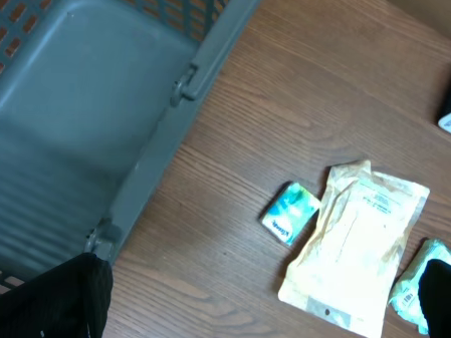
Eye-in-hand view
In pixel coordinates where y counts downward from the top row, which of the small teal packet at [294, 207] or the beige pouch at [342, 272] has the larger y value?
the beige pouch
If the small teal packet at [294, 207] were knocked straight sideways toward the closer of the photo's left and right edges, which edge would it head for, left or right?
right
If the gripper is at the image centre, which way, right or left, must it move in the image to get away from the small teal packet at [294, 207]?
left
